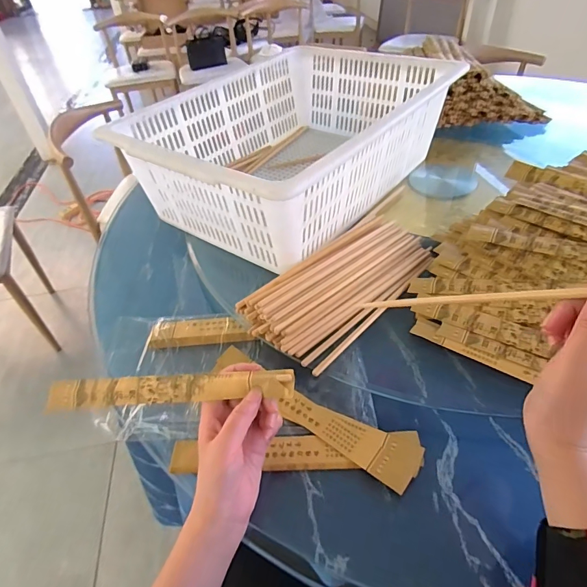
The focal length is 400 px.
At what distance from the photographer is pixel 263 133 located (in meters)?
0.806

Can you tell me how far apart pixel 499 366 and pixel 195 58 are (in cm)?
213.9

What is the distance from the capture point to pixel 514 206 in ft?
1.674

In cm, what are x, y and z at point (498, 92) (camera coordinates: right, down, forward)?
(40.3, -39.6, 78.4)

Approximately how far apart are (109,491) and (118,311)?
0.761m

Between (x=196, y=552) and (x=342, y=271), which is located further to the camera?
(x=342, y=271)

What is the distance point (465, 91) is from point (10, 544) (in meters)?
1.491

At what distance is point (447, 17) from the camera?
1.957 m

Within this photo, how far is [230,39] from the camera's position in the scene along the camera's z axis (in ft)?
6.914

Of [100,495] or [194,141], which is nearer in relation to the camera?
[194,141]

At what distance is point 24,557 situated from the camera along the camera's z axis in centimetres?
98.8

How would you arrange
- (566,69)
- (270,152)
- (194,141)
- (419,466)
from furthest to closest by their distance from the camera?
(566,69), (270,152), (194,141), (419,466)

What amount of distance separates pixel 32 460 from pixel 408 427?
119.1cm

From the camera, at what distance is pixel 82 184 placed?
2.106m

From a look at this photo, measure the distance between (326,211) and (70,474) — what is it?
3.550ft

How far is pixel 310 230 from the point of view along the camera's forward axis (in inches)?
20.81

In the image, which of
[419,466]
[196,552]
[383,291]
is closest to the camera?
[196,552]

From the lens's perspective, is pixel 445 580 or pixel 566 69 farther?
pixel 566 69

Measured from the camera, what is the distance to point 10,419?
3.939 feet

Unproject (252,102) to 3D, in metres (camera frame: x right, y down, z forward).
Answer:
(-0.079, -0.364, 0.761)

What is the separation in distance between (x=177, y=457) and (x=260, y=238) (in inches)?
11.04

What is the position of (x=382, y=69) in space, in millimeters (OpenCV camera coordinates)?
(165, -414, 734)

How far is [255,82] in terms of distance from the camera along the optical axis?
0.751 m
